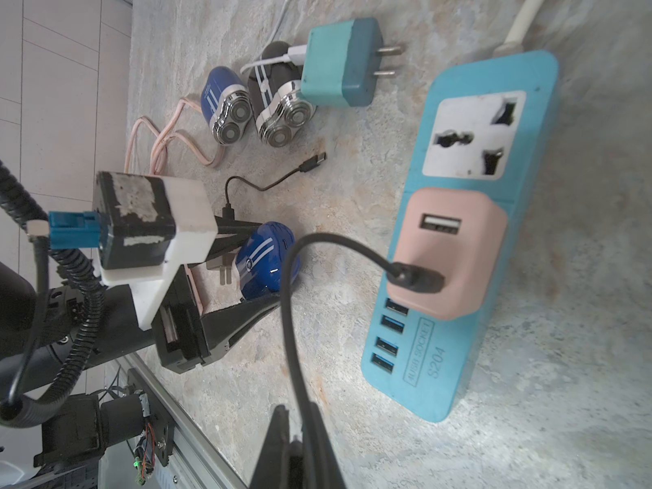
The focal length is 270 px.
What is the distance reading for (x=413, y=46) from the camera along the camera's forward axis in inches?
7.41

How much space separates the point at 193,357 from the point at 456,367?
163mm

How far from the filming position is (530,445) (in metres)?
0.142

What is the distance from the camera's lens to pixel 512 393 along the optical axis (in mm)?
148

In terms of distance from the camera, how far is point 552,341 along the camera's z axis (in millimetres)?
140

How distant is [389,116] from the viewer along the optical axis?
0.642ft

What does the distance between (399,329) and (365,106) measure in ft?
0.469

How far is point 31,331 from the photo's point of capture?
0.444ft

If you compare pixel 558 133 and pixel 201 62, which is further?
pixel 201 62

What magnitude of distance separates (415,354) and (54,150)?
30.13 inches

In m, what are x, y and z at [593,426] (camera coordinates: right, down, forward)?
(0.115, 0.074, 0.130)

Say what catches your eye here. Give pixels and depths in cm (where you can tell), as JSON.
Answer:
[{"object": "black cable", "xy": [287, 317]}, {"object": "pink adapter", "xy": [452, 254], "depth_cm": 10.0}, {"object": "blue power strip", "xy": [465, 338], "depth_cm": 13.3}]

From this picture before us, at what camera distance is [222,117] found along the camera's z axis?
0.885ft

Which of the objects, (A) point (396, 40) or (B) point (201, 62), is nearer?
(A) point (396, 40)

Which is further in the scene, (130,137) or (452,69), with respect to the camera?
(130,137)

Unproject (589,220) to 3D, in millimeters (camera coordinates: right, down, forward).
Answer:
(114, -9, 136)

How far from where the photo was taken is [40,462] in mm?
288

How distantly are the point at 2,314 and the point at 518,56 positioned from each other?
267mm
